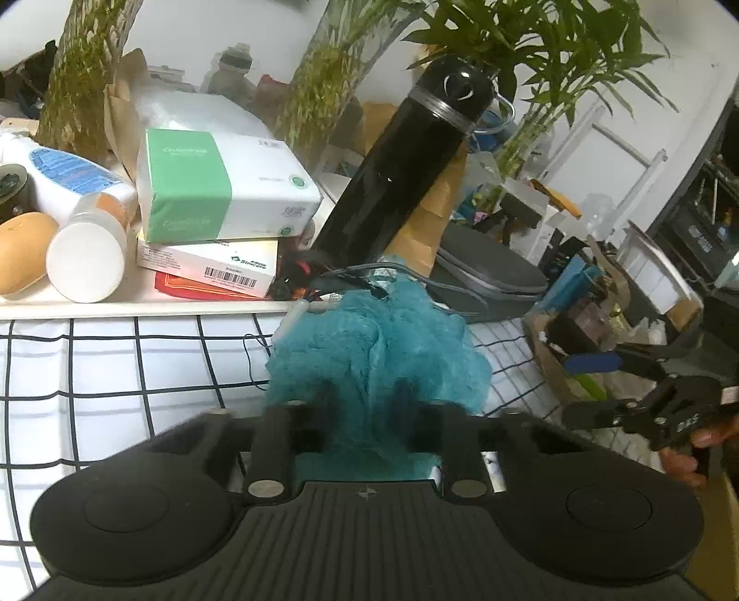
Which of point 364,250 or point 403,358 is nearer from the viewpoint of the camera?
point 403,358

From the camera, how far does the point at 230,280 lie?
0.803ft

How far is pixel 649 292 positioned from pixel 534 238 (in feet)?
1.191

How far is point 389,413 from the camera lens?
0.429 ft

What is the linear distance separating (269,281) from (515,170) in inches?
23.93

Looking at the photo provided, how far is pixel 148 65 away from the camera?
0.478 m

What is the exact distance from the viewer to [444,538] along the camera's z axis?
0.147 ft

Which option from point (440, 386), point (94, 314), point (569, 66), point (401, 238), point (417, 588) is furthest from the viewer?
point (569, 66)

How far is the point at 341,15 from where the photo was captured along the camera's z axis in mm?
252

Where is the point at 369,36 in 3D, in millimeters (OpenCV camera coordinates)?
(3, -277, 271)

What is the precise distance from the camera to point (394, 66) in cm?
77.9

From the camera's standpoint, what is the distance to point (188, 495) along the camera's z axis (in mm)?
51

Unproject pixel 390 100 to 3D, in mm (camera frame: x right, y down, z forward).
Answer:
(72, -626, 902)

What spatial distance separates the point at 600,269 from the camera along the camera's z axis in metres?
0.543

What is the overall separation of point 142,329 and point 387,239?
0.743 ft

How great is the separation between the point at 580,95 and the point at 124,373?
0.829 metres

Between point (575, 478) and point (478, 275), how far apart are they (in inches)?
13.01

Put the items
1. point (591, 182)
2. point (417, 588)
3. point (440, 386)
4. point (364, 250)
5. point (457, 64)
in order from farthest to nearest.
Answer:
point (591, 182)
point (364, 250)
point (457, 64)
point (440, 386)
point (417, 588)

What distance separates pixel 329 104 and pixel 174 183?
213mm

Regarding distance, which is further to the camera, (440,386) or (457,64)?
(457,64)

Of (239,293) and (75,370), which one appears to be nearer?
(75,370)

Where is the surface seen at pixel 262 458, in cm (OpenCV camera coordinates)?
(-2.2, 3.3, 6.6)

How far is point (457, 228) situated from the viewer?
465 millimetres
